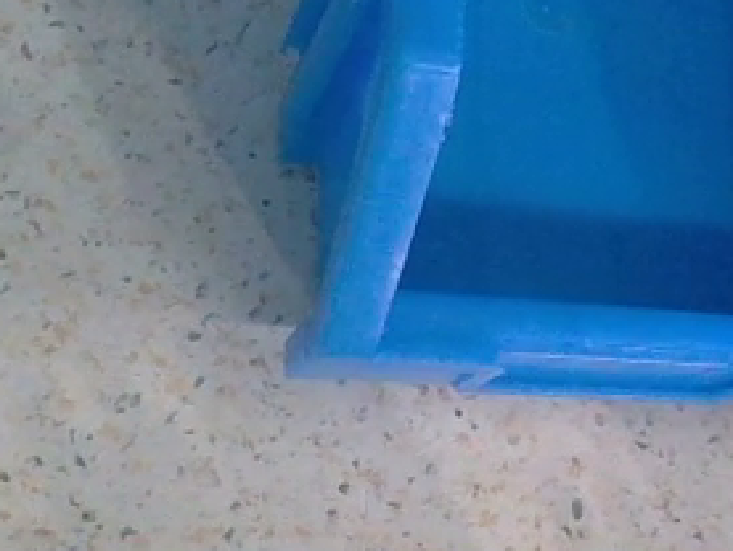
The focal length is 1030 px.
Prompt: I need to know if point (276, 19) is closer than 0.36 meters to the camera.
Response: Yep

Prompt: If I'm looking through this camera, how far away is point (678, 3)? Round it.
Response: 31 centimeters

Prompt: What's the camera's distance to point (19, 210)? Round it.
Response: 25 centimeters

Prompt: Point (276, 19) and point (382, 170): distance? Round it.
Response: 12 centimeters

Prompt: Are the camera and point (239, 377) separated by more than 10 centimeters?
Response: Yep

